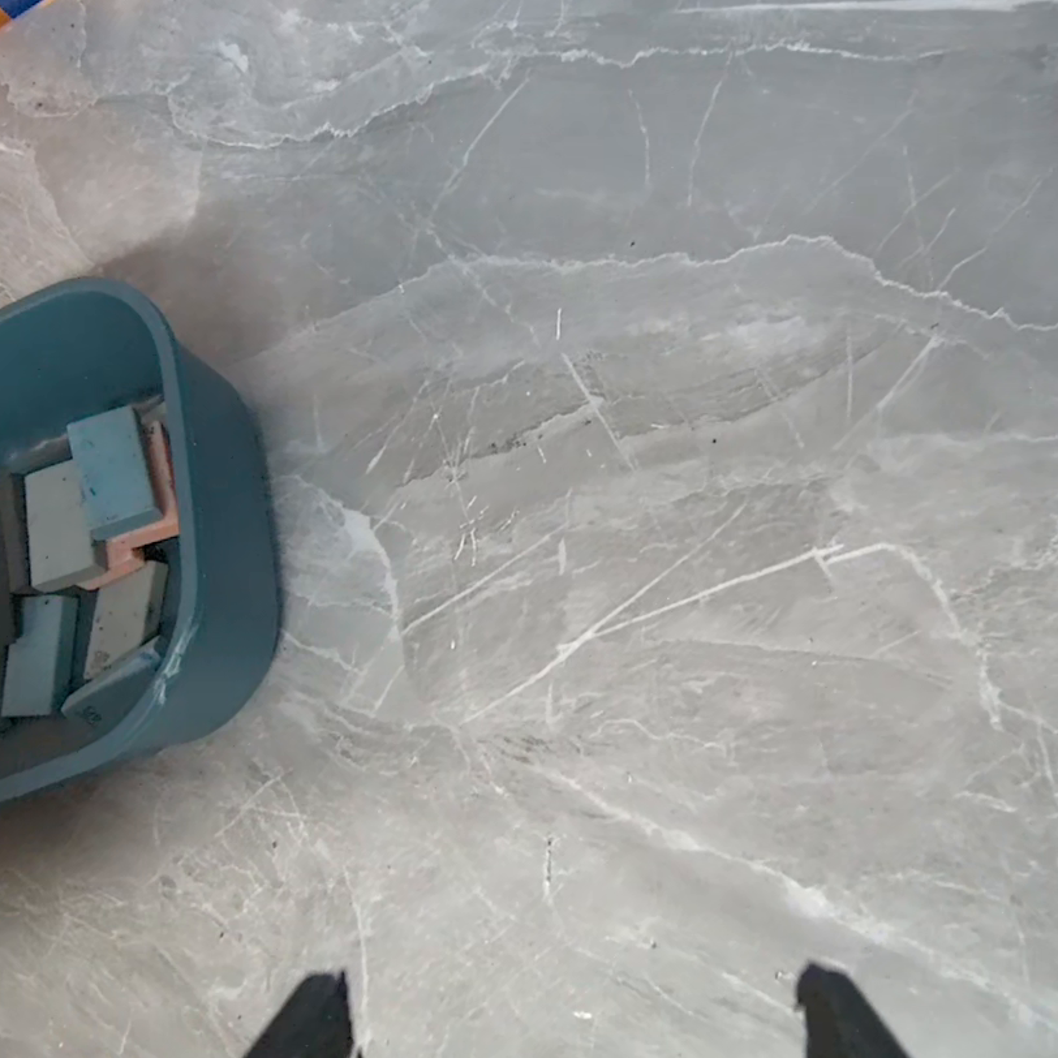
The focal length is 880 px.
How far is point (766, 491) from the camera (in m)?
0.296
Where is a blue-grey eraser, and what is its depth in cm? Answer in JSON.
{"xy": [121, 500], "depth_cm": 32.4}
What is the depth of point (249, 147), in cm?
39.7
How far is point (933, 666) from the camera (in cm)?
26.9
